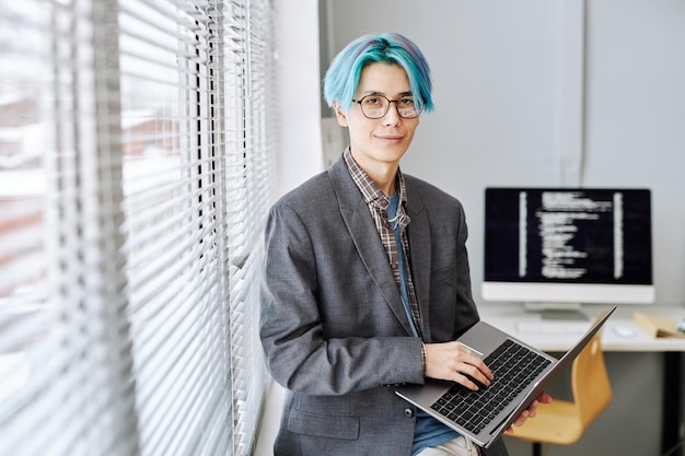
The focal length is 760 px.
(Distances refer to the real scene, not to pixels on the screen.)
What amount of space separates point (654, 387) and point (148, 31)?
2.72 metres

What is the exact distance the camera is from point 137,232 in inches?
39.1

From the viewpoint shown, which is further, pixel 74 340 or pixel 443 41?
pixel 443 41

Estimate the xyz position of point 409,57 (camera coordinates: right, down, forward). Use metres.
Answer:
(0.13, -0.32, 1.42)

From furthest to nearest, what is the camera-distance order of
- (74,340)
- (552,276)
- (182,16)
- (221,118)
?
(552,276)
(221,118)
(182,16)
(74,340)

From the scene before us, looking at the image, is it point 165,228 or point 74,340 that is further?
point 165,228

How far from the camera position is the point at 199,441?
117 centimetres

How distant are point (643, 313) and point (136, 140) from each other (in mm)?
2494

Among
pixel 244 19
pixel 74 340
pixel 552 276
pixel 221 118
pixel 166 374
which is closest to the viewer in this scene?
pixel 74 340

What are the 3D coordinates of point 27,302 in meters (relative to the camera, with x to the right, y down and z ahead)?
(-0.23, 0.06, 0.56)

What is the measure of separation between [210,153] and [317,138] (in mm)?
1209

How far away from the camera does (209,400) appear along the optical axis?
1.27m

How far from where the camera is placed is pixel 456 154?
3018 mm

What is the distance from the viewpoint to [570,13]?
2910mm

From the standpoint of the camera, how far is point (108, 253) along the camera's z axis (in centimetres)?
70

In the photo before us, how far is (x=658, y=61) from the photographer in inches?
116

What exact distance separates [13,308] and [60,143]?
0.51 ft

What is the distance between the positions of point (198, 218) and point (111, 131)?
0.47 m

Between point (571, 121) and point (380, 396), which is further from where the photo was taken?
point (571, 121)

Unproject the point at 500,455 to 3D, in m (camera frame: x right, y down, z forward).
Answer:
(0.33, 0.47, 1.58)

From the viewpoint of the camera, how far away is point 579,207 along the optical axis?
2762 millimetres

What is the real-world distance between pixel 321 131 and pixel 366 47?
1257mm

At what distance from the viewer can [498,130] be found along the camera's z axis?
9.86ft
